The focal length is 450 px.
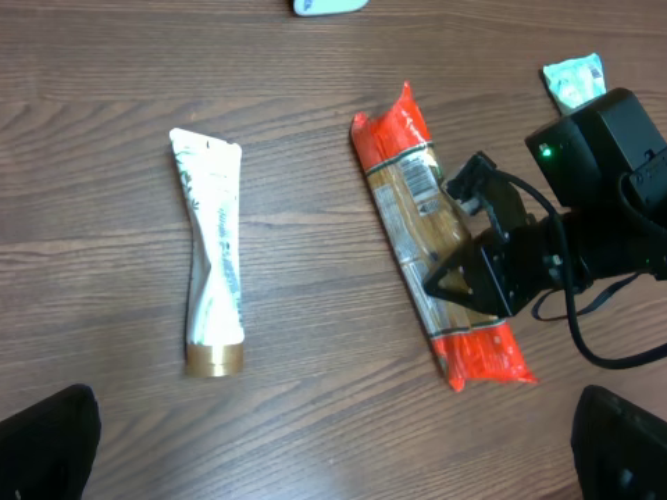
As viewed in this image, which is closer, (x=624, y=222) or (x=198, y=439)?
(x=624, y=222)

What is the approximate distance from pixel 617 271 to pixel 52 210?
45.3 cm

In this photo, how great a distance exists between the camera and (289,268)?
0.444m

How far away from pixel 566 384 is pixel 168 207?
1.577 ft

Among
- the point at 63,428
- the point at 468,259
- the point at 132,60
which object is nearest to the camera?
the point at 63,428

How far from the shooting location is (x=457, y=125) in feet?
1.727

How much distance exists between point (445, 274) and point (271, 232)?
17.2cm

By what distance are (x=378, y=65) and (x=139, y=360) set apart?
0.391 m

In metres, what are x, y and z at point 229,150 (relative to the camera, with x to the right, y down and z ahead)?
(-0.097, -0.093, 0.420)

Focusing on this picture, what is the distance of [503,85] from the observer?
0.555m

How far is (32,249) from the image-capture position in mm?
378

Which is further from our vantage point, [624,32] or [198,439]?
[624,32]

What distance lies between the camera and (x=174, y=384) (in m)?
0.399

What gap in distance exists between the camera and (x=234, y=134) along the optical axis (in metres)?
0.444

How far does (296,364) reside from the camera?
43.4cm

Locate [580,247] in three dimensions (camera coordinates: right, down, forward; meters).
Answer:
(0.181, -0.002, 0.331)

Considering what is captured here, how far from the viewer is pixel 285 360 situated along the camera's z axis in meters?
0.432

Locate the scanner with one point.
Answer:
(330, 7)
